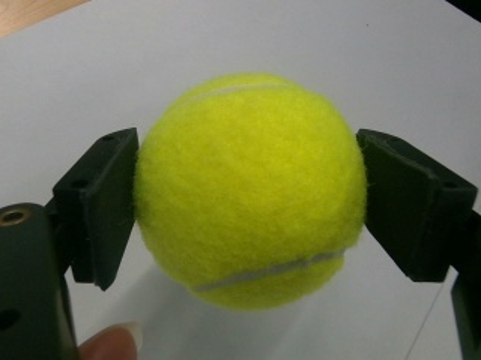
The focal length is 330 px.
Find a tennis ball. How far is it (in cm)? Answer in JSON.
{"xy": [250, 191], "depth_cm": 7.9}
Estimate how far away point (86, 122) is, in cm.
19.1
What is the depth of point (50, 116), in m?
0.189
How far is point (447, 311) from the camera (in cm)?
17.7
